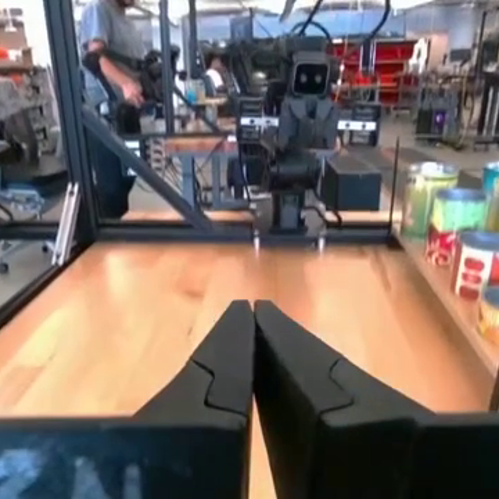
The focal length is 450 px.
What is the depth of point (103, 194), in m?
0.84
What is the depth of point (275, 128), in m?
0.59
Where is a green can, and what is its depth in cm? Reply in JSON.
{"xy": [431, 175], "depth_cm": 60.2}
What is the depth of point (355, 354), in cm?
46.6
